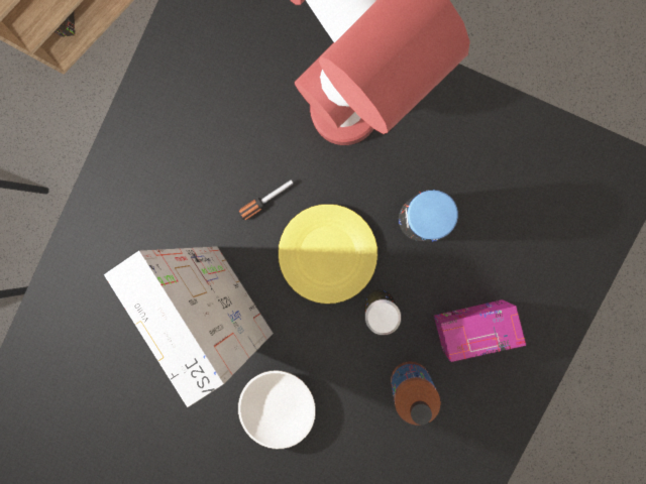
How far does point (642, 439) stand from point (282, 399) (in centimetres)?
144.4

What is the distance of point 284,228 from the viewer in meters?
0.812

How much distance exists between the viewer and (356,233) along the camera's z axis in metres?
0.789

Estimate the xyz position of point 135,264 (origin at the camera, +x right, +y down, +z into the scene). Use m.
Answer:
(-0.227, 0.027, 0.539)

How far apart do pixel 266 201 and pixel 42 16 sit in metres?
1.339

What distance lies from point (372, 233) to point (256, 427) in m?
0.405

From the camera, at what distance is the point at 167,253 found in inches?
23.85

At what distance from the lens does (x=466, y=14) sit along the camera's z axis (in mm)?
1586

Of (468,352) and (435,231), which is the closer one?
(435,231)

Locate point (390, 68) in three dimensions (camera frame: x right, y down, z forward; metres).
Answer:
(0.055, -0.142, 0.363)

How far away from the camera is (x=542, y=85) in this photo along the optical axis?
1564mm

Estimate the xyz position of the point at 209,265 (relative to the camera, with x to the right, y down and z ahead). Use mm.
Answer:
(-185, 39, 726)

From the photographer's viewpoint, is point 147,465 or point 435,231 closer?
point 435,231

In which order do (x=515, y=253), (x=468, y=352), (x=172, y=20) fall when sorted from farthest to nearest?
(x=172, y=20) → (x=515, y=253) → (x=468, y=352)

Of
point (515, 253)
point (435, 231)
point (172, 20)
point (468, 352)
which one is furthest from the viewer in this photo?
point (172, 20)

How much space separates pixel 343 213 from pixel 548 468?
4.539ft

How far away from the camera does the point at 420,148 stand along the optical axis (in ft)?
2.585

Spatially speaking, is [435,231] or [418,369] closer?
[435,231]

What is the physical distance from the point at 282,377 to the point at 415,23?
62.9 centimetres

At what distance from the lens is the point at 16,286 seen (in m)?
1.754

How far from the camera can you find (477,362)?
2.564 ft

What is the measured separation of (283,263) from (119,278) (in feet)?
1.022

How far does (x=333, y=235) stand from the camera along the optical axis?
2.622ft
